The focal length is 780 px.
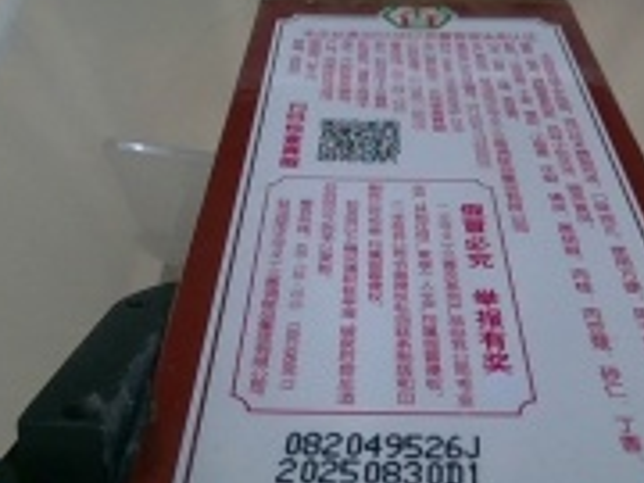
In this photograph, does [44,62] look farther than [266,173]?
Yes

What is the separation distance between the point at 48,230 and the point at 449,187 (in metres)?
0.088

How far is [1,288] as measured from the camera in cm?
13.5

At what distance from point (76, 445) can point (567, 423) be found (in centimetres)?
4.2

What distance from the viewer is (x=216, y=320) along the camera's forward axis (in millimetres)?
77

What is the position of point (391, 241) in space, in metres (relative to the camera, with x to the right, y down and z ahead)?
(0.008, 0.000, 0.084)

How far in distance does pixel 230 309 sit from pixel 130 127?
0.355 ft

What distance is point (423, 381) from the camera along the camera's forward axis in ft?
0.231

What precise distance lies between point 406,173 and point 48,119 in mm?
80

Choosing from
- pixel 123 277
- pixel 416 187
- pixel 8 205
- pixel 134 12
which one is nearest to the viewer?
pixel 416 187

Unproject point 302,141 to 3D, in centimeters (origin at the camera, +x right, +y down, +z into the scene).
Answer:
(-0.2, -1.2, 9.8)

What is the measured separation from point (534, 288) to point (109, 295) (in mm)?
123

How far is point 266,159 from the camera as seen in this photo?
0.095 m

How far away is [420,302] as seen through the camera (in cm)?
7.7

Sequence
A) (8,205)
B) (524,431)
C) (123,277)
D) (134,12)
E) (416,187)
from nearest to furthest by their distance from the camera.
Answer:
(524,431), (416,187), (8,205), (134,12), (123,277)

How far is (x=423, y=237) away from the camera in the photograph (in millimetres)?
84

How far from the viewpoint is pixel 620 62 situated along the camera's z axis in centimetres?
16.1

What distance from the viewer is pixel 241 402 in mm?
70

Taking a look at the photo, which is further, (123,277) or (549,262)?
(123,277)

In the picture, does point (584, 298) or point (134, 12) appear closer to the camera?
point (584, 298)

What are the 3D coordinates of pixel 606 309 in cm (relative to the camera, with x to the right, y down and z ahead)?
(2.8, 0.7, 7.6)

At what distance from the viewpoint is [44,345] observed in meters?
0.151

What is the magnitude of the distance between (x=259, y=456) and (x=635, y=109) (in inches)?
5.36
